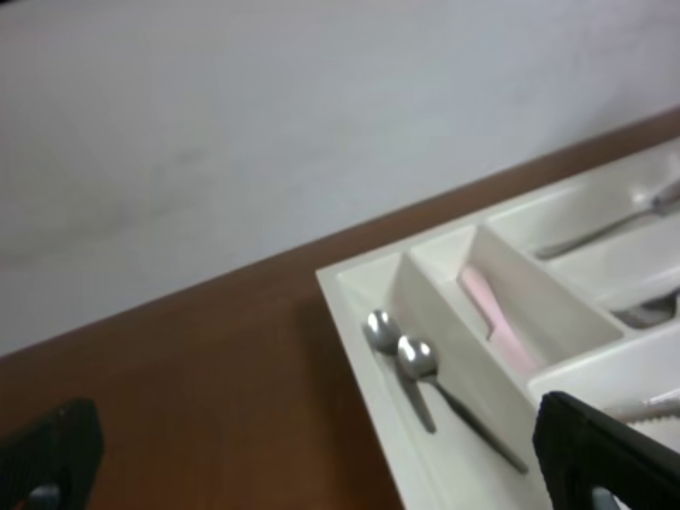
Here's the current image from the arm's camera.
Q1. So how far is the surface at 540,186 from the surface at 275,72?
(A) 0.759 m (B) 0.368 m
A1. B

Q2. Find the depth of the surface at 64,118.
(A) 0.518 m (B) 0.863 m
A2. A

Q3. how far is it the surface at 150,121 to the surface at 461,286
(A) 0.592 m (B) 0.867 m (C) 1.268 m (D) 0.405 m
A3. D

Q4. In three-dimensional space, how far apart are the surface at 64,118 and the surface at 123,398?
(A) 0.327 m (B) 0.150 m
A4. A

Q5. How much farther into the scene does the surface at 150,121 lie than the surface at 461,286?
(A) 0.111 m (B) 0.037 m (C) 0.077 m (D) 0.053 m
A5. C

